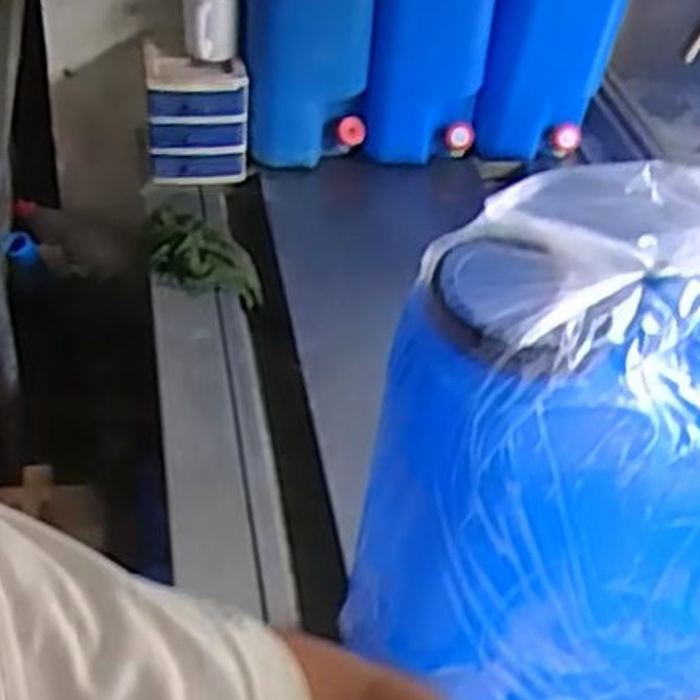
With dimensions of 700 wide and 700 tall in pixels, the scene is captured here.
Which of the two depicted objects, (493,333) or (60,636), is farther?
(493,333)

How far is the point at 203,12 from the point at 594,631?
1027 mm

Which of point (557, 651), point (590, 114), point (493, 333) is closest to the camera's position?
point (493, 333)

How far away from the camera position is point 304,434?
138.5 cm

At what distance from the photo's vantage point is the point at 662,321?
651 mm

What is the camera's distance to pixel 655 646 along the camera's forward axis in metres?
0.798

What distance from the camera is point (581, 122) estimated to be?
167.4cm

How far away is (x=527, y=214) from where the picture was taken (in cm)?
72.9

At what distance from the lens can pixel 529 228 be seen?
0.707m

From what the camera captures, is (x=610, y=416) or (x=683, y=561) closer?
(x=610, y=416)

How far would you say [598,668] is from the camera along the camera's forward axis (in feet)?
2.613

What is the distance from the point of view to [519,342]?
2.014 ft

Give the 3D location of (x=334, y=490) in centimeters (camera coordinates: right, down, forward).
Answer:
(-1.8, 16.5, 121.3)

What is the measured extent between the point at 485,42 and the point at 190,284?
57.2 centimetres

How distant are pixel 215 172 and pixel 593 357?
1.021m

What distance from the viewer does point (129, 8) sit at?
1506mm

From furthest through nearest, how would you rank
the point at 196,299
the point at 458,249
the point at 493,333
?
1. the point at 196,299
2. the point at 458,249
3. the point at 493,333

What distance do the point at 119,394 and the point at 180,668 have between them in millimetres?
1519

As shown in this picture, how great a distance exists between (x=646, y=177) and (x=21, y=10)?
44.76 inches

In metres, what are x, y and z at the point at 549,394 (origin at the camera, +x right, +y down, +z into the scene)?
(0.119, 0.027, 0.625)

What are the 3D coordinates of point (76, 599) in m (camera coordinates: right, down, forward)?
(-0.074, 0.068, 0.277)

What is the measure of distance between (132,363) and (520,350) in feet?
4.018

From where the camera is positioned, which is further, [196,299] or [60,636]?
[196,299]
